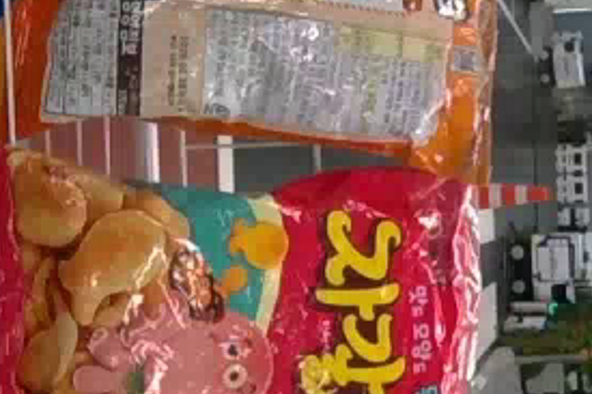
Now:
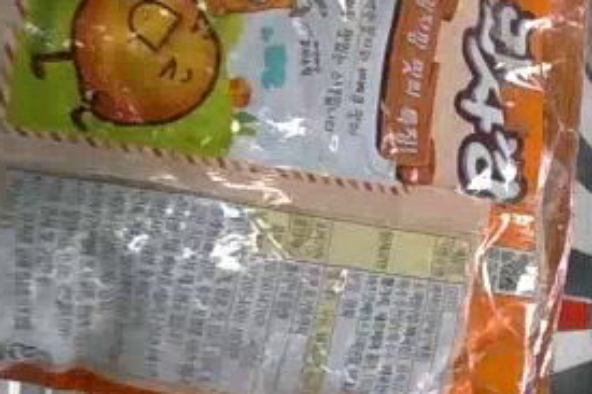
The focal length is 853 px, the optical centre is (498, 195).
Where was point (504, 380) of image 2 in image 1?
[466, 121]
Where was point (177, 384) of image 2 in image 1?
[294, 125]
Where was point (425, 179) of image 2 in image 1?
[418, 8]
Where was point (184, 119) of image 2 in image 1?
out of view
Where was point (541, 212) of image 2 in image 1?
[477, 27]
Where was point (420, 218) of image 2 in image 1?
[417, 29]
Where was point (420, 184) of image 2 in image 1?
[416, 10]
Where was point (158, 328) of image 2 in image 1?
[287, 92]
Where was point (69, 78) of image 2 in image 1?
out of view
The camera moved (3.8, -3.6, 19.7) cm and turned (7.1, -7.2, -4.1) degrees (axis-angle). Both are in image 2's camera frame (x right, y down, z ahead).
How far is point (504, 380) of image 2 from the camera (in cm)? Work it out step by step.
Match in image 1: (466, 121)
Lens distortion: small
With the camera's turn undone = (466, 121) rotated by (-7.1, 7.2, 4.1) degrees = (575, 229)
Shift in y = 229 - 380 = -151 px
Pixels from centre = 229 - 195 = 34 px
Depth = (focal length * move down - pixels from centre * move ahead) / shift = (853 * (-3.6) - 34 * 19.7) / (-151) = (-3070.8 - 669.8) / (-151) = -3740.6 / (-151) = 24.8 cm
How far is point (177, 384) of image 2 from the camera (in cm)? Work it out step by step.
Match in image 1: (294, 125)
Lens distortion: small
With the camera's turn undone = (294, 125) rotated by (-7.1, 7.2, 4.1) degrees = (407, 221)
Shift in x = 407 - 177 = 230 px
Pixels from centre = 407 - 498 = -91 px
Depth = (focal length * move right - pixels from centre * move ahead) / shift = (853 * 3.8 - (-91) * 19.7) / 230 = (3241.4 - (-1792.7)) / 230 = 5034.1 / 230 = 21.9 cm
